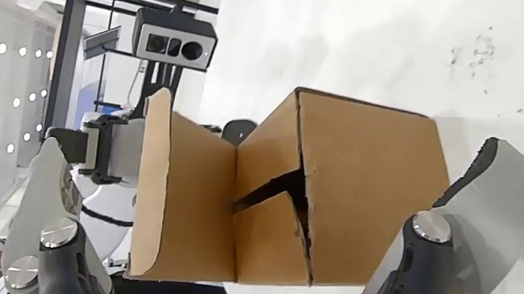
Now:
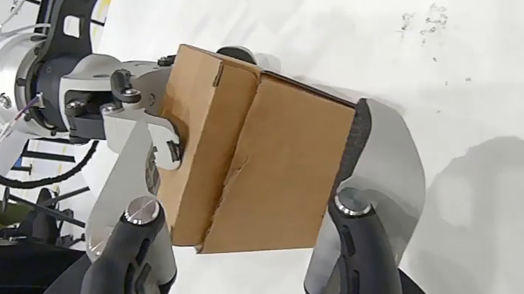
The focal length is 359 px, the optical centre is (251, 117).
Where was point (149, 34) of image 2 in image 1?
[239, 84]
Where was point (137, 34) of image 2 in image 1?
[230, 85]
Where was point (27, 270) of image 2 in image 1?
out of view
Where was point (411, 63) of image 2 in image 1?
[462, 98]
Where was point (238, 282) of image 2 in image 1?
out of view
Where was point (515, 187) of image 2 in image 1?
out of view
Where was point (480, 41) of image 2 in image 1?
out of view
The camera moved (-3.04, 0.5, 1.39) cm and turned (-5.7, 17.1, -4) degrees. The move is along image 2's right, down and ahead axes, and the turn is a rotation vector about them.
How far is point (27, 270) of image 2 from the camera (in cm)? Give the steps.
Match in image 1: out of view, so can't triangulate
Estimated depth ~ 85.4 cm
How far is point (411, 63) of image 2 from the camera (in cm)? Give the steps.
Match in image 1: (462, 98)
Lens distortion: too large to triangulate
Estimated depth ~ 17.6 cm
